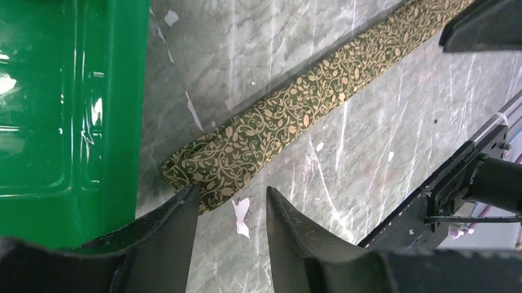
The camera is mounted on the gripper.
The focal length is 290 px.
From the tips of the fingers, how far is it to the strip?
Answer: 19 mm in a straight line.
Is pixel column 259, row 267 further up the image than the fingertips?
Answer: No.
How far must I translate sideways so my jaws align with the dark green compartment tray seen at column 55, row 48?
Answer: That's 75 mm to the left.
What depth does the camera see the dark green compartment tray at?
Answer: 121 mm.
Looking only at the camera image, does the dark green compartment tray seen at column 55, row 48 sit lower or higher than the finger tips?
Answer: The dark green compartment tray seen at column 55, row 48 is higher in the camera image.
